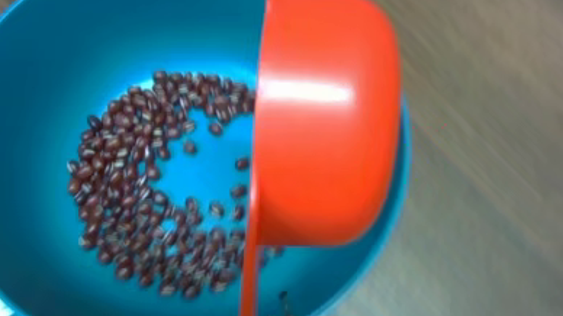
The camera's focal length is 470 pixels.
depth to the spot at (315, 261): 197 mm.
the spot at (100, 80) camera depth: 230 mm.
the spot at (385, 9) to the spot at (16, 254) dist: 266 mm.
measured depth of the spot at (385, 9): 324 mm.
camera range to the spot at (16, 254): 171 mm.
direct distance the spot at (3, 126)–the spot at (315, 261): 140 mm.
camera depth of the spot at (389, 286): 254 mm.
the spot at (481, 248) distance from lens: 266 mm.
